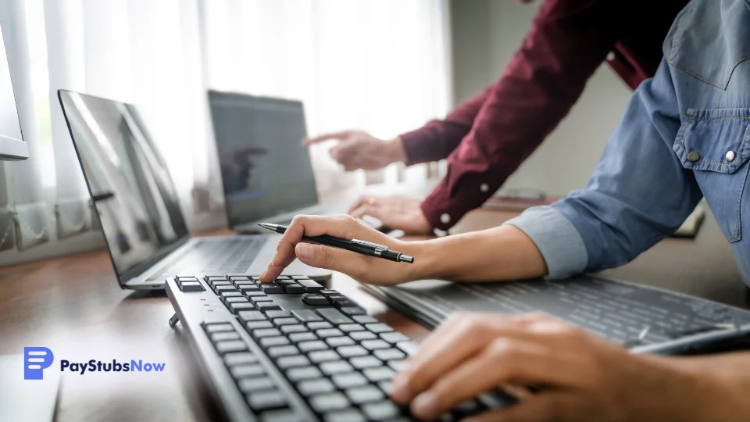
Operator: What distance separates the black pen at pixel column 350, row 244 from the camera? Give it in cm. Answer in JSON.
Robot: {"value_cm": 66.4}
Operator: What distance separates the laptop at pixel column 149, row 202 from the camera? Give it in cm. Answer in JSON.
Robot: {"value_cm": 86.4}
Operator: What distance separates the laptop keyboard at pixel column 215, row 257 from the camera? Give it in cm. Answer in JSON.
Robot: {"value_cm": 86.3}
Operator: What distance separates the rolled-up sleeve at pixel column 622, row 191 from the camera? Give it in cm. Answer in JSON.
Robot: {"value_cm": 77.6}
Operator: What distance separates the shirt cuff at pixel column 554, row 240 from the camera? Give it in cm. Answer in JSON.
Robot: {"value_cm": 73.7}
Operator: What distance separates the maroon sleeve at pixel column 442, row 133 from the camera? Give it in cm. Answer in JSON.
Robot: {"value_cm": 128.0}
